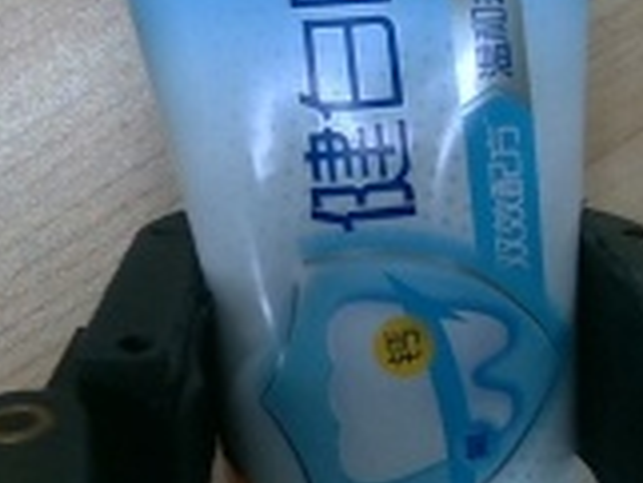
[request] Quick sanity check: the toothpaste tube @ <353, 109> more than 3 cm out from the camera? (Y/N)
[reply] Y
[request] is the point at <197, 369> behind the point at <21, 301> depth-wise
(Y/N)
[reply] N
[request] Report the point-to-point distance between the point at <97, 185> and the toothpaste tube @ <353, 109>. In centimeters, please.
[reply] 5
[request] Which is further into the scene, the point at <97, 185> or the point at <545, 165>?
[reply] point at <97, 185>
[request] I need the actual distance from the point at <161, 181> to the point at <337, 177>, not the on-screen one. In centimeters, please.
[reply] 4
